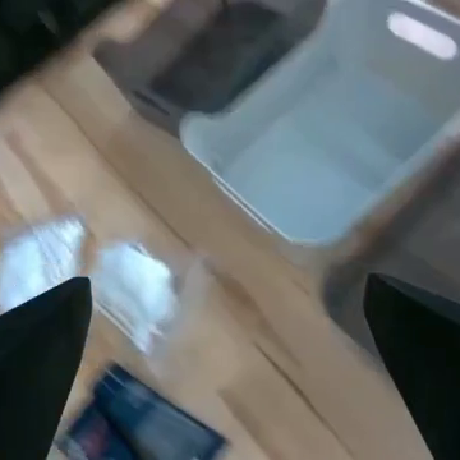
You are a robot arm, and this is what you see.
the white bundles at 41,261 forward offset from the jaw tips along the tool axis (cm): 23
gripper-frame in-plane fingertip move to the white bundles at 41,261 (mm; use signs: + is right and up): -148, -98
